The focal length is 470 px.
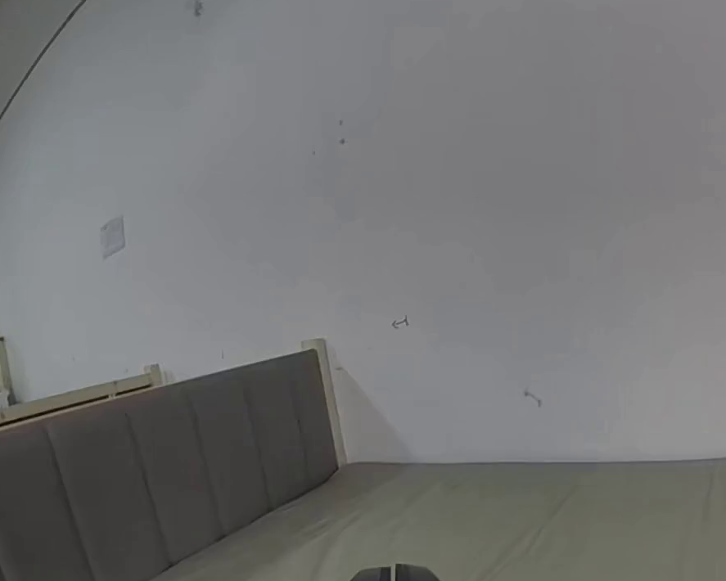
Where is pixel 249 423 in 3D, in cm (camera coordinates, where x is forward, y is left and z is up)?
(104.4, 27.2, -30.6)

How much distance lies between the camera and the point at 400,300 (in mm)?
1246

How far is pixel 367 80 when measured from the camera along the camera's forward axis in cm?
128.0

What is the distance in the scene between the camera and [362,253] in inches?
51.24

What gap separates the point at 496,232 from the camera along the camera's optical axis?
110.5 centimetres

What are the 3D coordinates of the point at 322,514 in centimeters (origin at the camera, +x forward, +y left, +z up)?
(94.7, 9.6, -49.4)

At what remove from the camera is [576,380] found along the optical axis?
1.003 metres

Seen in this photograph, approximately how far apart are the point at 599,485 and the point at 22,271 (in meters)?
3.534

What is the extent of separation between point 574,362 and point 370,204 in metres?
0.682

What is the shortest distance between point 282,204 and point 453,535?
1084 mm

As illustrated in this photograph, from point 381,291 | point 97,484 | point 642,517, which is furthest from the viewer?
point 381,291

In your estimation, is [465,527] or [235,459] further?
[235,459]

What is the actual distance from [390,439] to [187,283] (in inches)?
38.79

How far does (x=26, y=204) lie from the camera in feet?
8.766

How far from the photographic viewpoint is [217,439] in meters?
0.952

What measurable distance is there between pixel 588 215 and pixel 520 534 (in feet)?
2.337

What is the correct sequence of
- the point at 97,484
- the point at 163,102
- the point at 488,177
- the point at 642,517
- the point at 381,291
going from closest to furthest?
the point at 642,517 → the point at 97,484 → the point at 488,177 → the point at 381,291 → the point at 163,102

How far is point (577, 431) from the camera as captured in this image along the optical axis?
3.281 ft

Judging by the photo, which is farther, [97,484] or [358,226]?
[358,226]

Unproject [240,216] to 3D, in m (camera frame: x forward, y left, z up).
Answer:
(1.545, 0.413, 0.259)

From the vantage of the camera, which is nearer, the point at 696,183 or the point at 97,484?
the point at 97,484

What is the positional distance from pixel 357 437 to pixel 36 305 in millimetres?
2533

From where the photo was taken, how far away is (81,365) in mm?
2269
